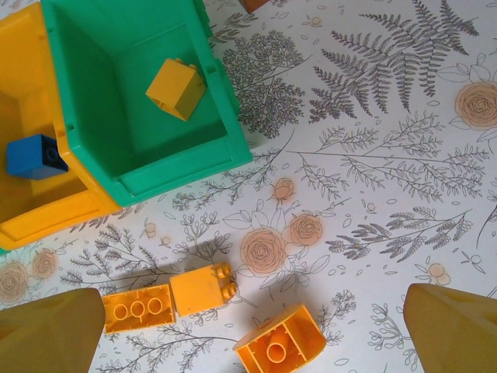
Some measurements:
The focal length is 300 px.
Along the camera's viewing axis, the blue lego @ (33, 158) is 28 cm out.
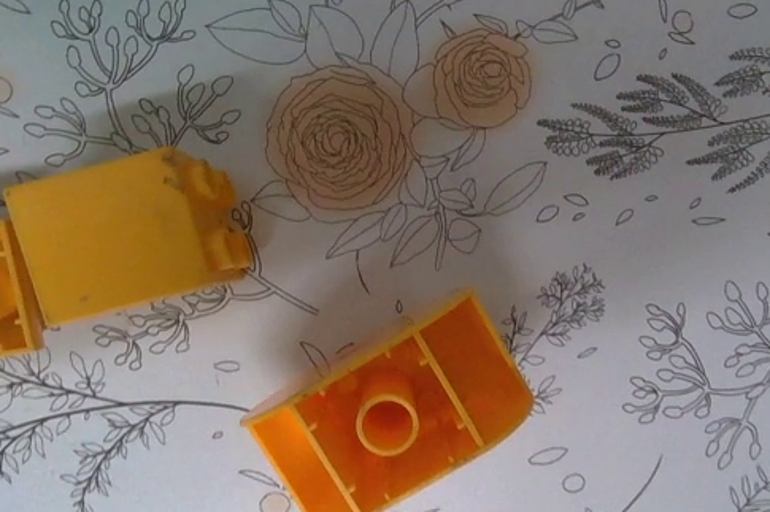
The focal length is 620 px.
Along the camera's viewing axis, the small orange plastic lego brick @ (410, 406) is 13 cm out.
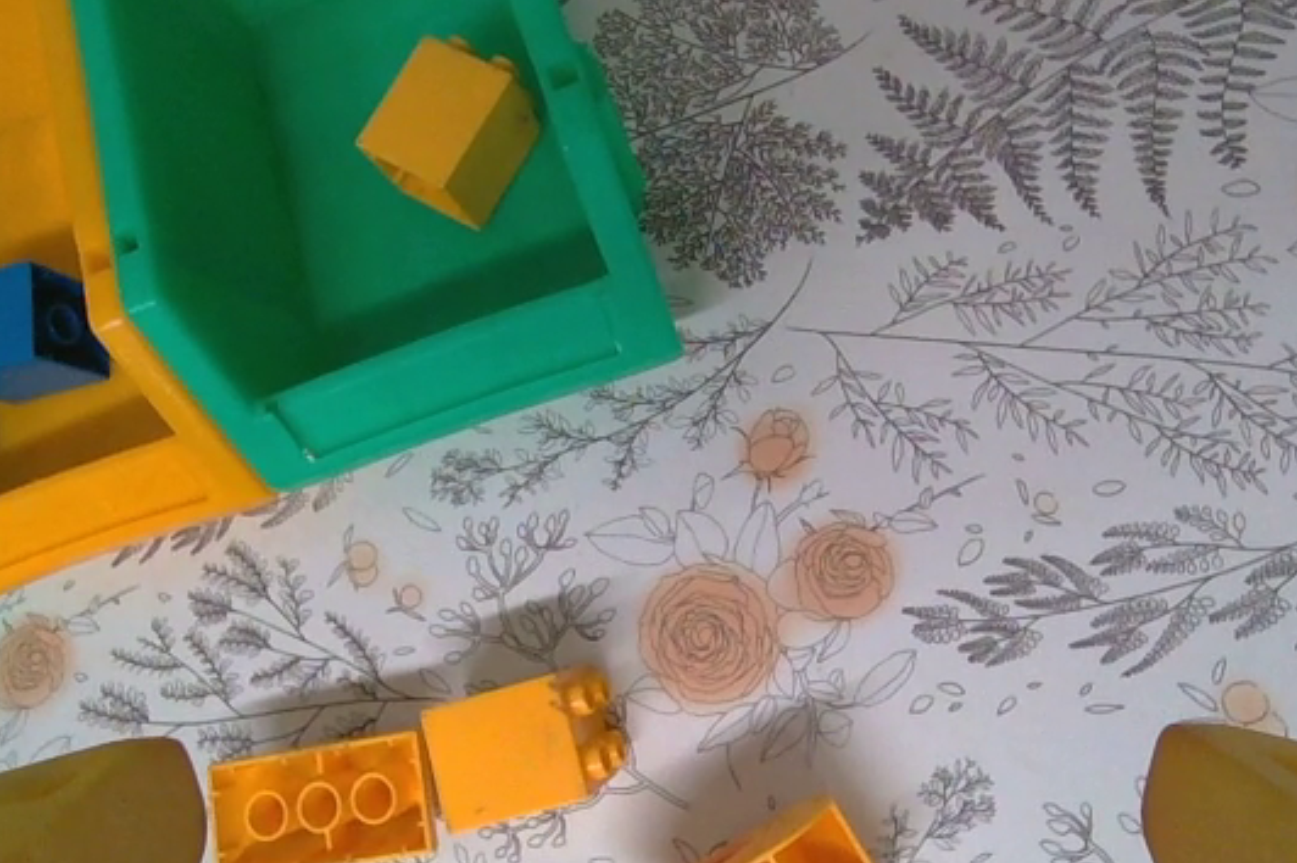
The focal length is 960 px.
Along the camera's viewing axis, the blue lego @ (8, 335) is 28 cm out.
